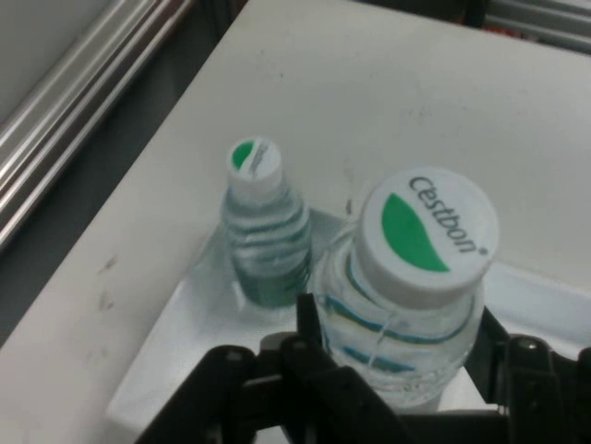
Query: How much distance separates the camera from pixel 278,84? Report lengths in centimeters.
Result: The z-distance from the camera to pixel 278,84 is 58.2 cm.
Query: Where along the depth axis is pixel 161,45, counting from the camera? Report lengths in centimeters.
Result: Along the camera's viewing axis, pixel 161,45 is 75.3 cm out.
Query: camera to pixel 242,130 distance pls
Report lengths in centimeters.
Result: Along the camera's viewing axis, pixel 242,130 is 55.3 cm out.
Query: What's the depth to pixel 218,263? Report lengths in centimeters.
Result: Along the camera's viewing axis, pixel 218,263 is 43.1 cm out.
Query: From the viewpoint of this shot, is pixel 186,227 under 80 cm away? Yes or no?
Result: yes
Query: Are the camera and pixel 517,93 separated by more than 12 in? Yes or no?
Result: yes
